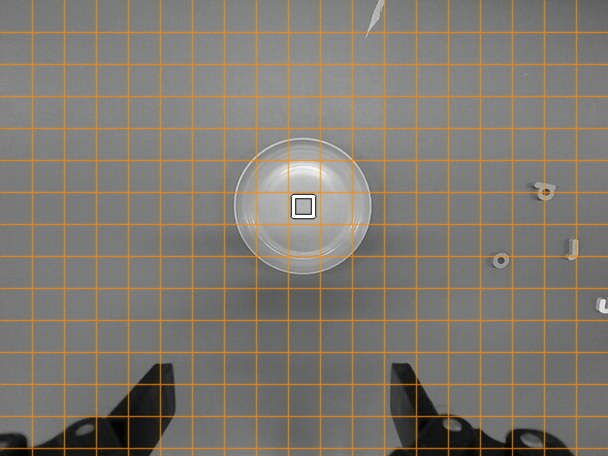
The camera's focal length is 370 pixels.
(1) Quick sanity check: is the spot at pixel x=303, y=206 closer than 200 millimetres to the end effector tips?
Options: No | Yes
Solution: No
